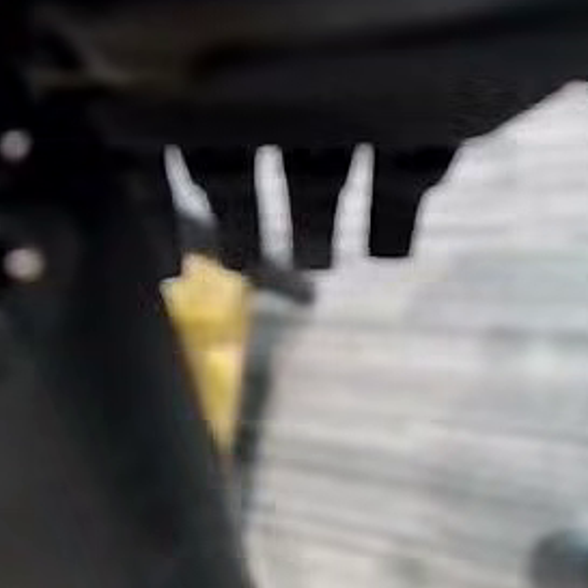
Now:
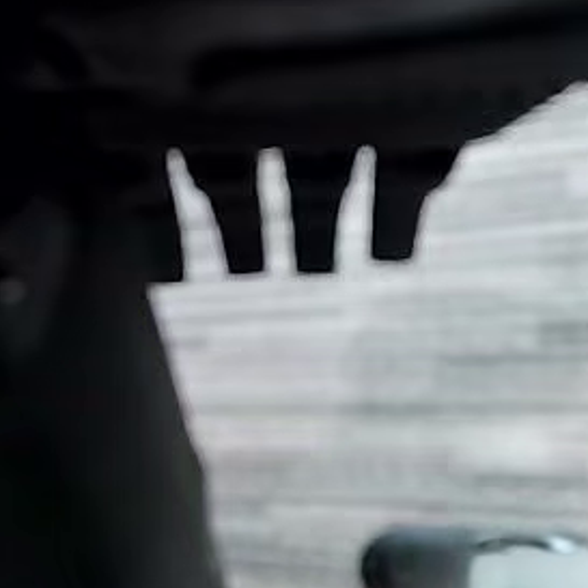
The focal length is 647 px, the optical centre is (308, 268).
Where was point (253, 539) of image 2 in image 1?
[402, 450]
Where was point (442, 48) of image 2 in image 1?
on the gripper
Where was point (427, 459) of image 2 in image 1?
out of view
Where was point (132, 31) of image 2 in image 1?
on the gripper
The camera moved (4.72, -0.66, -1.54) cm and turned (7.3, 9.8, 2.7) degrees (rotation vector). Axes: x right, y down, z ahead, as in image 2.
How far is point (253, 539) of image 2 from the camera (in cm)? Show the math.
Match in image 1: (402, 450)
Lens distortion: small
With the camera's turn undone = (402, 450) rotated by (-7.3, -9.8, -2.7) degrees = (303, 538)
Parallax in x = 303 - 253 = 50 px
Pixels from centre = 303 - 308 = -5 px
Depth = (focal length * move right - pixels from centre * move ahead) / parallax = (647 * 4.72 - (-5) * (-1.54)) / 50 = (3053.84 - 7.7) / 50 = 3046.14 / 50 = 60.9 cm
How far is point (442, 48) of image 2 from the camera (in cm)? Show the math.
Match in image 1: it moves with the camera, so can't triangulate
Depth by eye ≈ 5.2 cm
